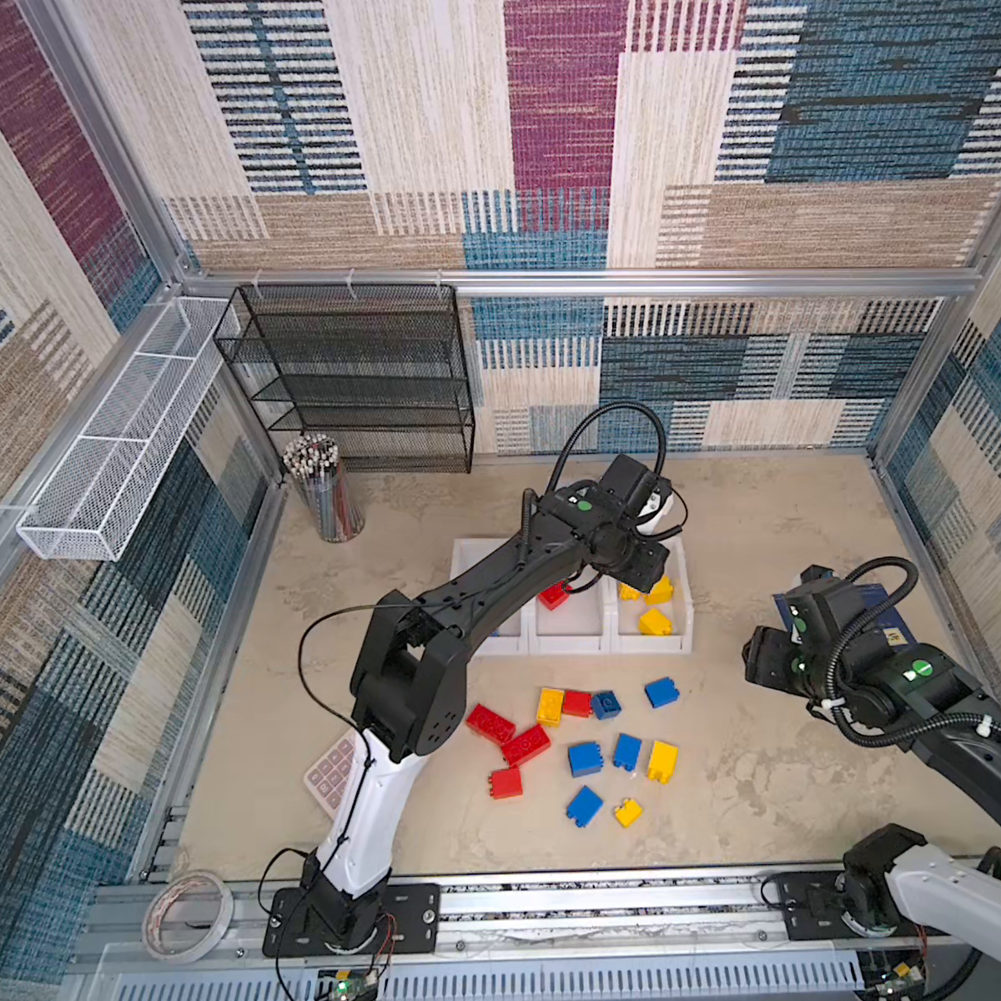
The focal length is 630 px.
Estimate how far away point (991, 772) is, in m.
0.478
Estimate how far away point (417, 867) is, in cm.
78.7
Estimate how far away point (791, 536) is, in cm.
111.2
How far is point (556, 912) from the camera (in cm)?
76.5
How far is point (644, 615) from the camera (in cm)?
98.0
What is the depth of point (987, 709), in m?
0.509
